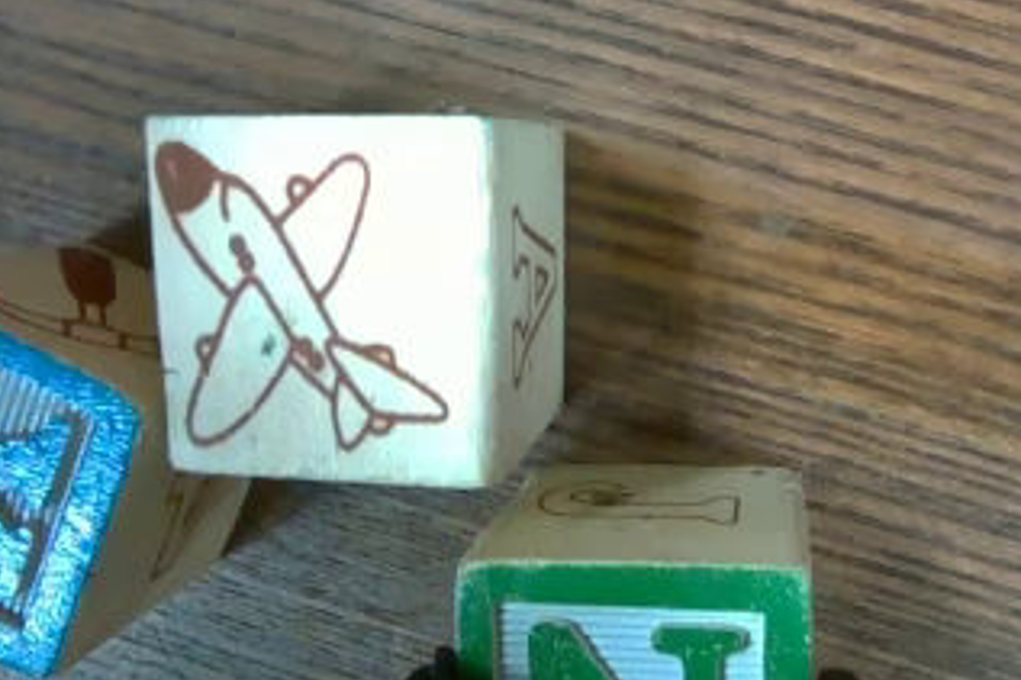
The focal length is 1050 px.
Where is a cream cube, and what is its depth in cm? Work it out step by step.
Pixel: (359, 230)
Edges: (355, 117), (355, 478)
Size in pixels = 478 - 117 = 361 px
True size ≈ 2.9 cm
Distance = focal length · true size / size in pixels = 1050 · 2.9 / 361 = 8.4 cm
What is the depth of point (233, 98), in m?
0.12
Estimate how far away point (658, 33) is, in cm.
10.8
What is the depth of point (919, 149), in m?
0.11
